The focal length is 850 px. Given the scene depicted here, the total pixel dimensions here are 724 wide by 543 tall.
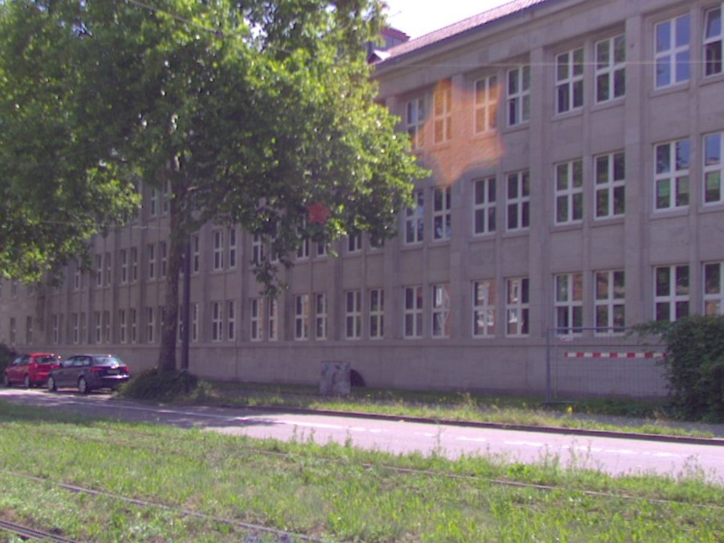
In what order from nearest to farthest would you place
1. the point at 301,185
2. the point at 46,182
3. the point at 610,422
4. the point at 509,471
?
the point at 509,471, the point at 610,422, the point at 301,185, the point at 46,182

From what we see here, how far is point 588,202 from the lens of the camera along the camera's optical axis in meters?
27.4

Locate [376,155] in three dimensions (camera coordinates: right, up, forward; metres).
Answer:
(0.31, 2.85, 21.99)

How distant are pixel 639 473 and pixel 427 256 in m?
20.6

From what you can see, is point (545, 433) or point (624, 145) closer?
point (545, 433)

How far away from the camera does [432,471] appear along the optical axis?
1041 cm

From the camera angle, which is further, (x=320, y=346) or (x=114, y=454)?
(x=320, y=346)

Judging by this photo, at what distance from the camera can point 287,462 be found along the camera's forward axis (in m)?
10.7

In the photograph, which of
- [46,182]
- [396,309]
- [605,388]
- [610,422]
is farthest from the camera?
[396,309]

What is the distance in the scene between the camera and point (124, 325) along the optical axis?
161ft

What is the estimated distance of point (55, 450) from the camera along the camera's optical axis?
10.6m

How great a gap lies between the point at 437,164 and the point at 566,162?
5469 millimetres

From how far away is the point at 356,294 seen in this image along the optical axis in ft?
115

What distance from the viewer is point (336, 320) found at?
1385 inches

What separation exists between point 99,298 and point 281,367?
19275mm

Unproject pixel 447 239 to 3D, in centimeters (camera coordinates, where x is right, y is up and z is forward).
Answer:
(304, 112, 3180)

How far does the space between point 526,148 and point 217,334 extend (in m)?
19.1

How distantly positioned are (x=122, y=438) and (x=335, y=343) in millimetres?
22610

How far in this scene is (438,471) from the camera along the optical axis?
10464mm

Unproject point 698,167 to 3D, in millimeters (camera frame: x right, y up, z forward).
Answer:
(9230, 2748, 25149)

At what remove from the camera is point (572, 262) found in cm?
2773

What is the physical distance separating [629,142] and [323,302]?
1705 cm

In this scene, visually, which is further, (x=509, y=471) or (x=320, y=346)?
(x=320, y=346)
